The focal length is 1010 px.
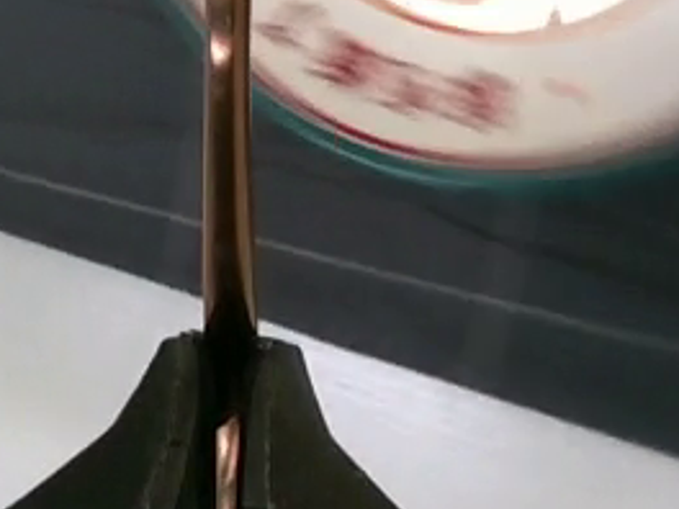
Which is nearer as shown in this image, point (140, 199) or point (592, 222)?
point (592, 222)

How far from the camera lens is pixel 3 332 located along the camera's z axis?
35.1 cm

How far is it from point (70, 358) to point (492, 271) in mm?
151

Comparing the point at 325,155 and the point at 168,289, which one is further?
the point at 168,289

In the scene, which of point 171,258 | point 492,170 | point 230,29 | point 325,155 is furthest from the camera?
point 171,258

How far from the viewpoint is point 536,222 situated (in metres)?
0.276

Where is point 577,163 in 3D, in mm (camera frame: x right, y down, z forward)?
(59, -23, 255)

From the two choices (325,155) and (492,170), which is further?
(325,155)

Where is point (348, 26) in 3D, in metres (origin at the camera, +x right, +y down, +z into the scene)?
(0.002, -0.061, 0.270)

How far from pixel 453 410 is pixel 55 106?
0.509 ft

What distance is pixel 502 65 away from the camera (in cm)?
26.0

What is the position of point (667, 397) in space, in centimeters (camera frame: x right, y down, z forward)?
(8.8, 3.8, 27.8)

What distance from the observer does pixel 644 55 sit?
0.810 feet

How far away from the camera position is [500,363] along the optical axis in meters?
0.290

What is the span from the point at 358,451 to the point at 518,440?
0.165 ft

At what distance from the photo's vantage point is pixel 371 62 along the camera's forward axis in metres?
0.269

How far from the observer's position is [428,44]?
266mm

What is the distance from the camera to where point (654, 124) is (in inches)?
9.72

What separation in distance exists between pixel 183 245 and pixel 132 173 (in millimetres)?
28

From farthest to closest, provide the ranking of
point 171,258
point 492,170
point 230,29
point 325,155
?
point 171,258 → point 325,155 → point 492,170 → point 230,29

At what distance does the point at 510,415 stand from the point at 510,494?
2.6 cm

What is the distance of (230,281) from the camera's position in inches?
5.24

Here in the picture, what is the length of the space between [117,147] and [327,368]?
95 millimetres
